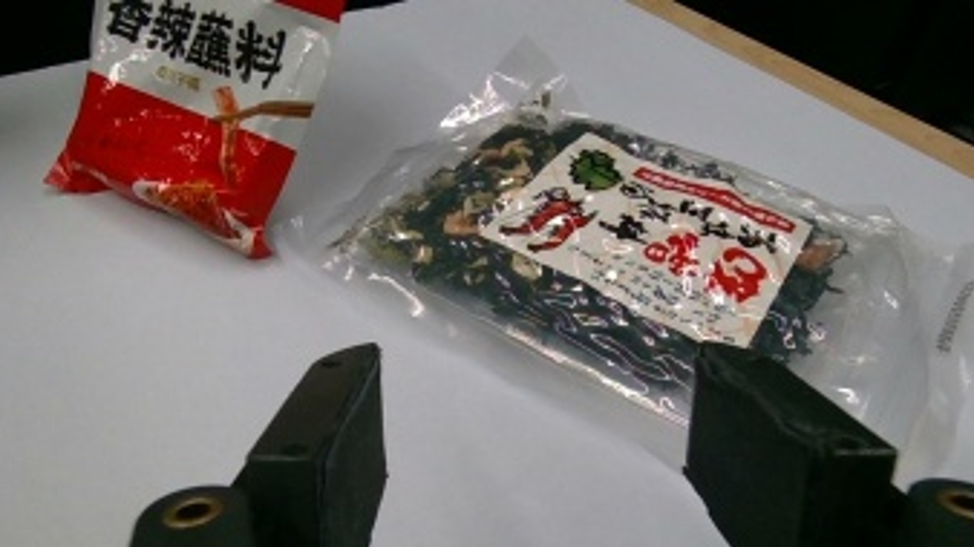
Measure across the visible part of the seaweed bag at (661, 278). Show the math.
Physical size ≈ 27.9 cm
Opposite edges: (390, 164), (961, 404)
Size in pixels = √((961 - 390)² + (404 - 164)²) = 619 px
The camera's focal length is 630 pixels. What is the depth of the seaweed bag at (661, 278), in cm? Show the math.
Depth = focal length · physical size / size in pixels = 630 · 27.9 / 619 = 28.4 cm
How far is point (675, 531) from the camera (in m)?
0.207
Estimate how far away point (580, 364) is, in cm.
24.1
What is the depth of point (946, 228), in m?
0.316
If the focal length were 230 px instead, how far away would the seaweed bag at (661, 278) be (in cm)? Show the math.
Depth = focal length · physical size / size in pixels = 230 · 27.9 / 619 = 10.4 cm
